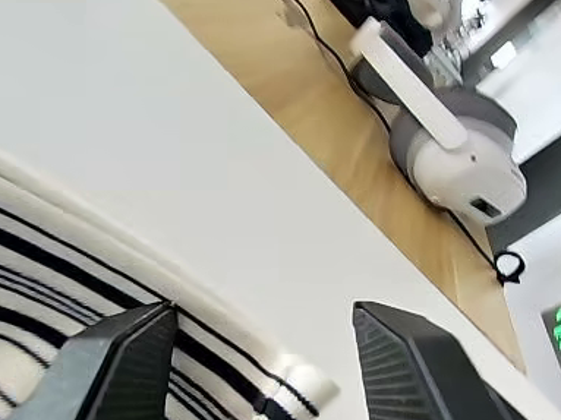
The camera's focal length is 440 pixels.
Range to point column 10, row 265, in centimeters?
Approx. 10.0 cm
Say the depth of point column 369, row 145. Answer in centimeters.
Approx. 51.5 cm
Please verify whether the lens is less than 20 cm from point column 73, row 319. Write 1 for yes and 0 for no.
1
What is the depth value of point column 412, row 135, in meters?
Approx. 0.493 m
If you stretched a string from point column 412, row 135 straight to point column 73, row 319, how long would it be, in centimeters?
Approx. 44.6 cm
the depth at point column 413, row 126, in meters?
Approx. 0.494 m
